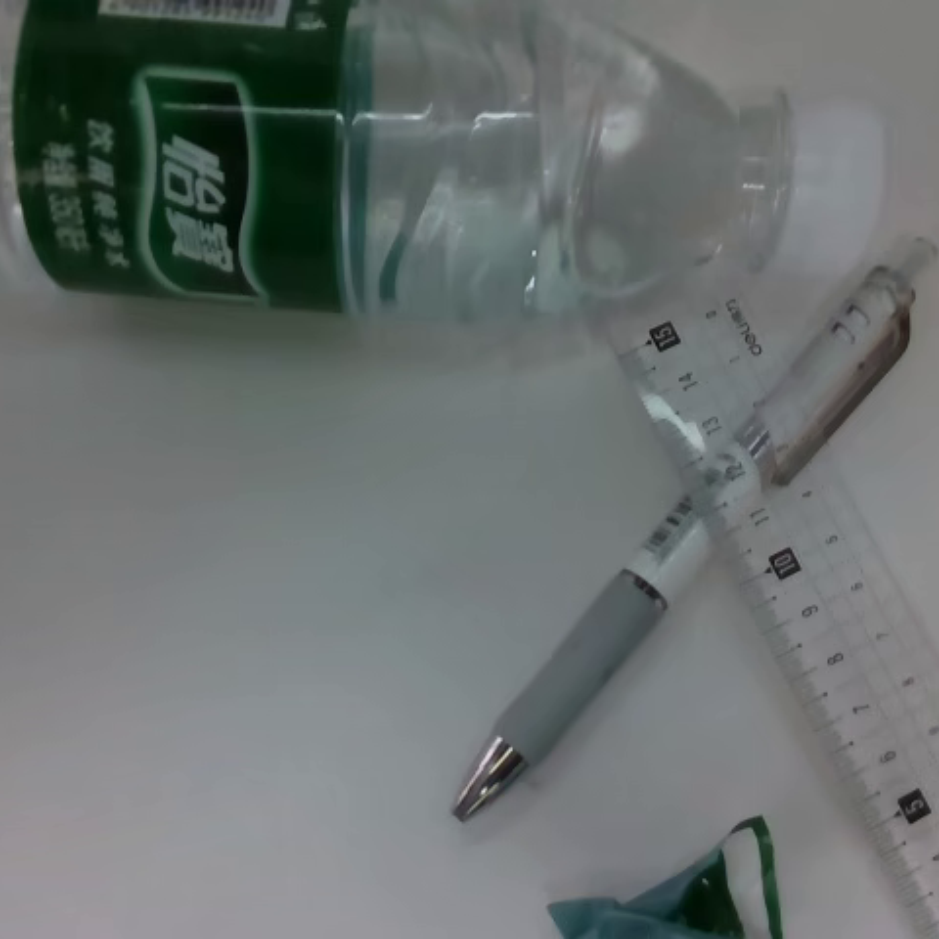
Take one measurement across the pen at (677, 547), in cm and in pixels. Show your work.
Real size ≈ 13.6 cm
Endpoints: (458, 794), (911, 286)
Size in the image = √((911 - 458)² + (794 - 286)²) = 681 px
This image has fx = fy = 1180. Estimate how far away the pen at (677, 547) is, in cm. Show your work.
Depth = focal length × real size / size in the image = 1180 × 13.6 / 681 = 23.6 cm
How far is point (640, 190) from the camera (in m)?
0.21
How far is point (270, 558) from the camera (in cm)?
23.4
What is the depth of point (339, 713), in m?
0.23
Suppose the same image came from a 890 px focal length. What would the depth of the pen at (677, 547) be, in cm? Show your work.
Depth = focal length × real size / size in the image = 890 × 13.6 / 681 = 17.8 cm
